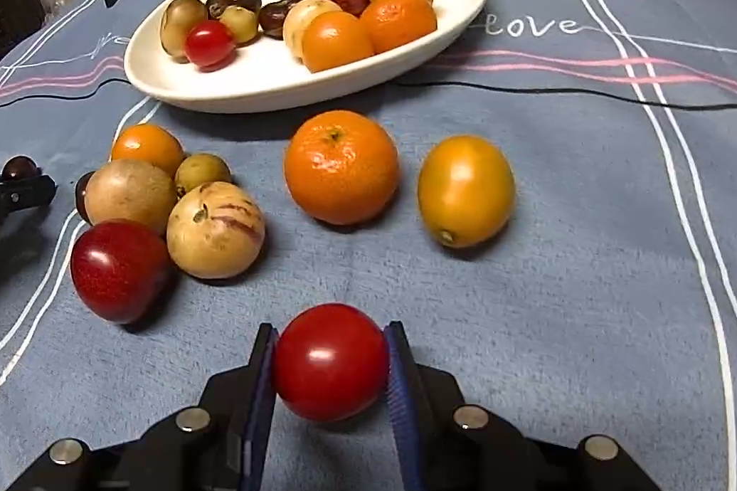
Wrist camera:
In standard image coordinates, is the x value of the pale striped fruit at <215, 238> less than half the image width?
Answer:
yes
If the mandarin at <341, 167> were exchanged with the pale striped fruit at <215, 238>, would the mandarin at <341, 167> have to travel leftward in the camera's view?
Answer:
yes
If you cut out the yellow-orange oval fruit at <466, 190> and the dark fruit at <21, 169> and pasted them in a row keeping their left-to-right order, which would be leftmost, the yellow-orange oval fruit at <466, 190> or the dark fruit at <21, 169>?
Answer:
the dark fruit
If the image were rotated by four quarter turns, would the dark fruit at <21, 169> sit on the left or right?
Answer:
left
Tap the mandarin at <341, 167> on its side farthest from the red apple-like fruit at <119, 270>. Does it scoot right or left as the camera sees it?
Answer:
left
